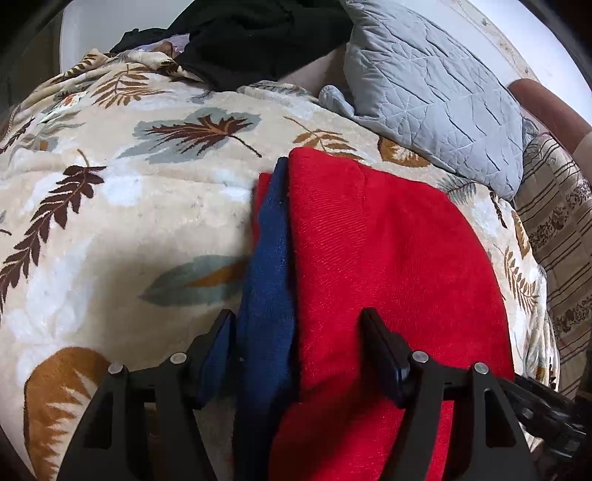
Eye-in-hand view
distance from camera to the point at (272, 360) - 8.5 cm
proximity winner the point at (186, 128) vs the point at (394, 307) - the point at (394, 307)
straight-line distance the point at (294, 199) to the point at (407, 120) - 28.2 cm
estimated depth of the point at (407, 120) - 26.8 cm
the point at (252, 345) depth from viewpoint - 8.8 cm
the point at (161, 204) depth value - 13.8 cm
